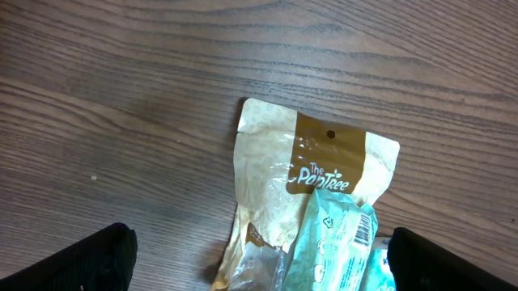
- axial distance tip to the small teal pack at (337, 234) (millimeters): 80
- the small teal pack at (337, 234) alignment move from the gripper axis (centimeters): 5.9 to the right; 7.6 down
